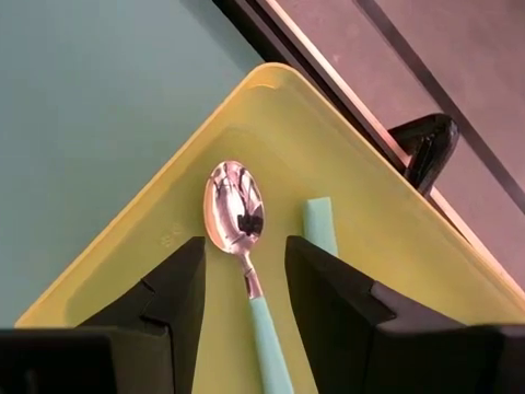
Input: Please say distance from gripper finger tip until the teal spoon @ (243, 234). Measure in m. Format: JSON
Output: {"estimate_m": 0.085}
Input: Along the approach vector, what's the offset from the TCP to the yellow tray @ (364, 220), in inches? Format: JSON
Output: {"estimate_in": 4.9}
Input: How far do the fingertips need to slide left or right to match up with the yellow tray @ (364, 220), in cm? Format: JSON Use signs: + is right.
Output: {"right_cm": 8.7}
